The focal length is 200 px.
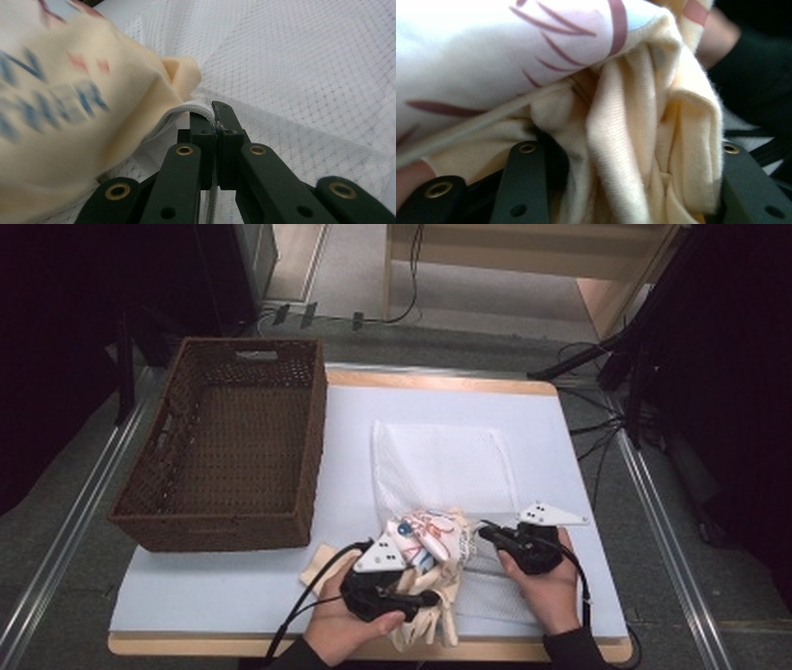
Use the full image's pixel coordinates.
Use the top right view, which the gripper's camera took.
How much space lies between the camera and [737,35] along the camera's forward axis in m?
0.210

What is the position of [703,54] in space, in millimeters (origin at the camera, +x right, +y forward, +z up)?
(116, 213, 61)

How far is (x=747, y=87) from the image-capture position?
224 mm

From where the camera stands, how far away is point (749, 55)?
0.211 m

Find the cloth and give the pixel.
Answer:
(629,93)

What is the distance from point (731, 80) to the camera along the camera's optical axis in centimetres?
22.4

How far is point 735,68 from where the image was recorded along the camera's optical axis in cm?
21.6

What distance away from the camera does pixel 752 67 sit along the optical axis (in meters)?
0.214

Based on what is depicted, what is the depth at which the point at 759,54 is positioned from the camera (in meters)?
0.210

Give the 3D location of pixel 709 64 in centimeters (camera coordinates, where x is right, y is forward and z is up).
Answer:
(12.6, 22.1, 5.2)

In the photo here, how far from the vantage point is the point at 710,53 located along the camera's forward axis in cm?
21.2
